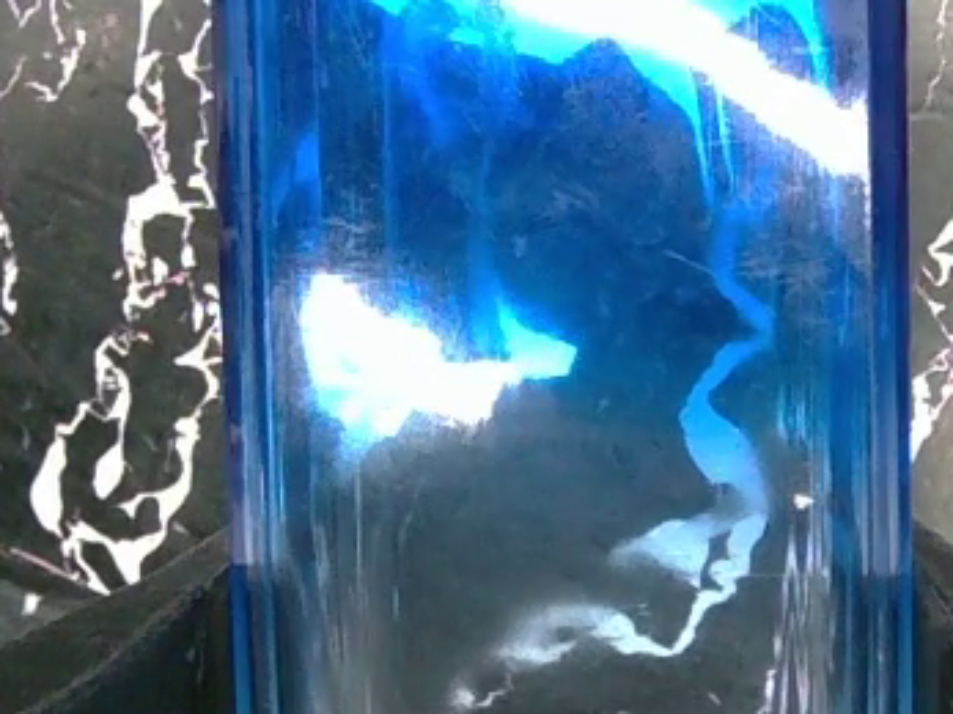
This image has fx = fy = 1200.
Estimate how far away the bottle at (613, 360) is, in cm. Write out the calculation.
Physical span: about 5.8 cm
Endpoints: (232, 366), (905, 357)
Span in pixels = sqrt((905 - 232)^2 + (366 - 357)^2) = 673 px
Distance = focal length * physical span / span in pixels = 1200 * 5.8 / 673 = 10.3 cm
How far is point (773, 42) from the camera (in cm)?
10.0
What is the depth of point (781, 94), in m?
0.101
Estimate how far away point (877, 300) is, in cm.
10.3
